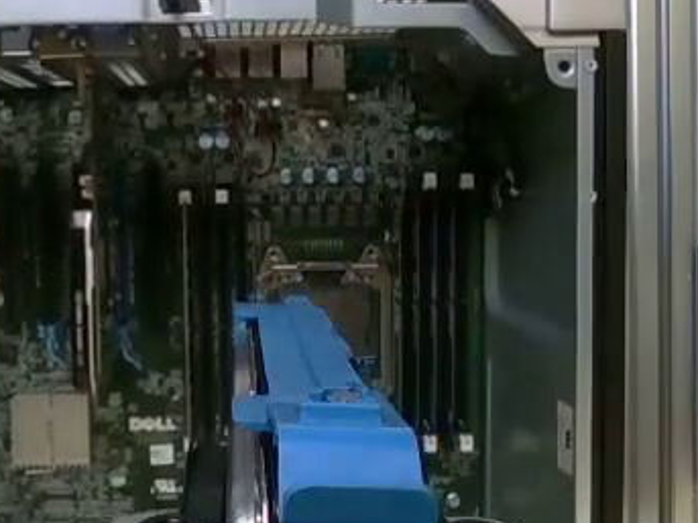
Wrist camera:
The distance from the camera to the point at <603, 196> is 34.5cm.
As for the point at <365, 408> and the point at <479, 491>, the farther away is the point at <479, 491>.
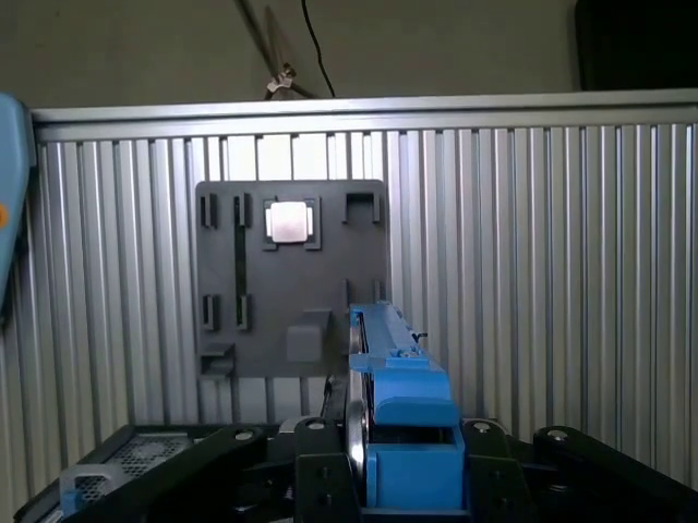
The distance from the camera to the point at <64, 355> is 47.5cm.
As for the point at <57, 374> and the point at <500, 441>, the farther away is the point at <57, 374>.
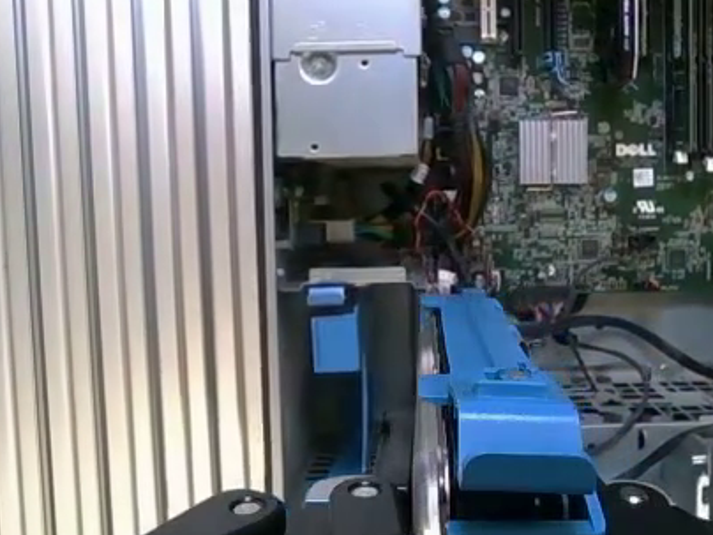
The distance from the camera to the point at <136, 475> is 52.9cm.
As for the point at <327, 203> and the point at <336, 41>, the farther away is the point at <327, 203>.
